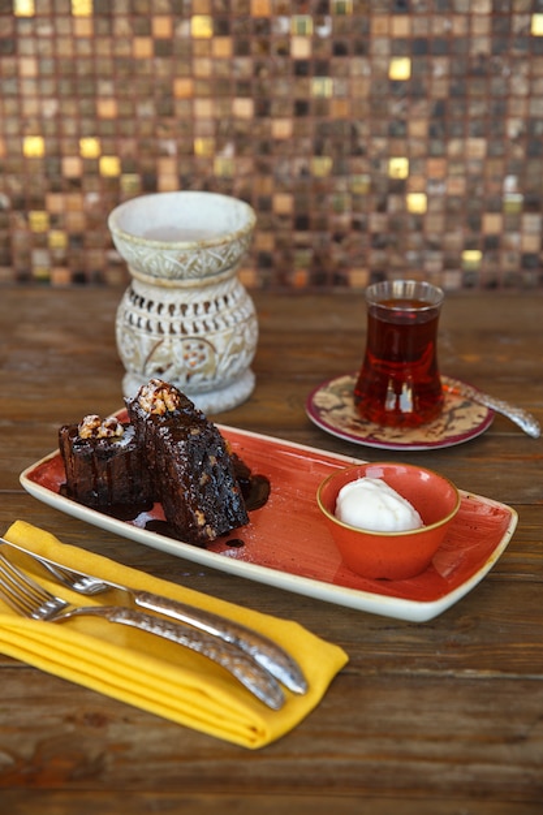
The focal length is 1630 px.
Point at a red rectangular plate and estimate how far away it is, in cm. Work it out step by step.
Pixel: (306, 535)
Endpoints: (21, 481), (490, 566)
Size in pixels = √((490 - 21)² + (566 - 481)²) = 477 px
True size ≈ 26.2 cm
Depth = focal length × true size / size in pixels = 1630 × 26.2 / 477 = 89.5 cm
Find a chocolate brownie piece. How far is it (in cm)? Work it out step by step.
Pixel: (186, 464)
Endpoints: (149, 383), (222, 534)
Size in pixels = √((222 - 149)² + (534 - 383)²) = 168 px
True size ≈ 9.3 cm
Depth = focal length × true size / size in pixels = 1630 × 9.3 / 168 = 90.2 cm
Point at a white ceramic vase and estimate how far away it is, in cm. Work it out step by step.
Pixel: (186, 296)
Endpoints: (173, 194), (205, 410)
Size in pixels = √((205 - 173)² + (410 - 194)²) = 218 px
True size ≈ 14.2 cm
Depth = focal length × true size / size in pixels = 1630 × 14.2 / 218 = 106.2 cm
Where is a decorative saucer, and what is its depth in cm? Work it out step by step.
Pixel: (370, 434)
Endpoints: (306, 410), (486, 428)
Size in pixels = √((486 - 306)² + (428 - 410)²) = 181 px
True size ≈ 11.5 cm
Depth = focal length × true size / size in pixels = 1630 × 11.5 / 181 = 103.6 cm
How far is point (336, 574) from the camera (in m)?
0.879
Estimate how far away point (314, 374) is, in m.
1.142
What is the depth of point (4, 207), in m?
1.305
